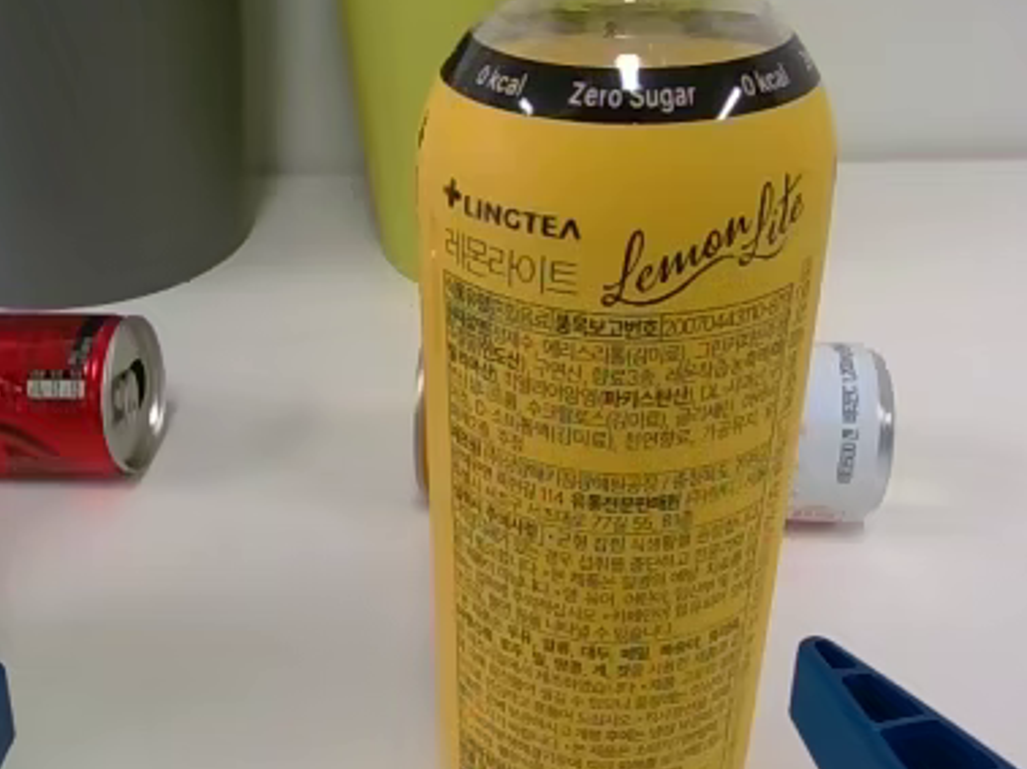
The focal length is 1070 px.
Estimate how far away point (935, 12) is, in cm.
54.2
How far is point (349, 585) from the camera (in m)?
0.310
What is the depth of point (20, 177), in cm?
44.1
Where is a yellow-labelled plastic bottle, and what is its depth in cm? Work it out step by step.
Position in the image: (620, 398)
Edges: (422, 319), (813, 319)
Size in pixels = 813 - 422 = 391 px
Physical size: about 5.9 cm
Distance = focal length * physical size / size in pixels = 1070 * 5.9 / 391 = 16.1 cm
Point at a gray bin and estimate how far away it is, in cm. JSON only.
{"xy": [42, 20], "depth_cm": 40.7}
